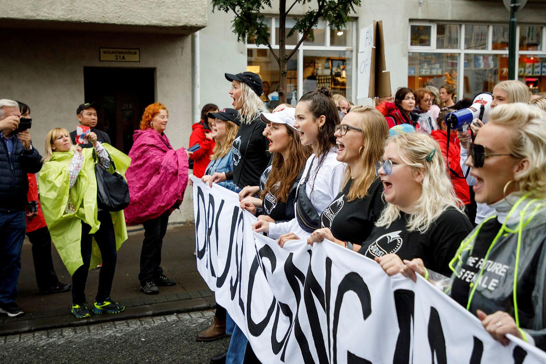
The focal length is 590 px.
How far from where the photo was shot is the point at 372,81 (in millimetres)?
7276

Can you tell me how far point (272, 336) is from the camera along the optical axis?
3.48m

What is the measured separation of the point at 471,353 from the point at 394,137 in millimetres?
1233

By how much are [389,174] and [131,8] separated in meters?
7.48

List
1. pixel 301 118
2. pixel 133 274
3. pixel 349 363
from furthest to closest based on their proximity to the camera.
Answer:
pixel 133 274 > pixel 301 118 > pixel 349 363

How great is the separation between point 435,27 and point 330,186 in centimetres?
1079

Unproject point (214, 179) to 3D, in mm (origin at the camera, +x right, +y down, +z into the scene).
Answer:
(-536, -27, 5405)

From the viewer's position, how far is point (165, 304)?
617 centimetres

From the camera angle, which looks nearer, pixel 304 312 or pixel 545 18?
pixel 304 312

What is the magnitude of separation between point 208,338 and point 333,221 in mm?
2444

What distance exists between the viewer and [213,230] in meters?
4.91

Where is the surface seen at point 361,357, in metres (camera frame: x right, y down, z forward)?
(0.39, 0.77, 2.59)

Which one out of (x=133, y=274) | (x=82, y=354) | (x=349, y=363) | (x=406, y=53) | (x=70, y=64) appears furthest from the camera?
(x=406, y=53)

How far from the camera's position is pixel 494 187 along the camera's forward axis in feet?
6.64

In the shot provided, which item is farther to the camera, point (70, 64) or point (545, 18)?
point (545, 18)

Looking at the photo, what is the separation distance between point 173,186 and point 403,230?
4400 mm

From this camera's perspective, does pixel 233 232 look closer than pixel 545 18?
Yes

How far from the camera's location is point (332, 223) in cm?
320

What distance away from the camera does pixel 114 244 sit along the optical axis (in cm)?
604

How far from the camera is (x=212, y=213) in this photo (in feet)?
16.4

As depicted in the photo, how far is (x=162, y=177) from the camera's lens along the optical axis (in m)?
6.69

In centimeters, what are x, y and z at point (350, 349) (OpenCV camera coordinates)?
(35, 76, 267)

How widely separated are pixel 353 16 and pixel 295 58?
1.52m
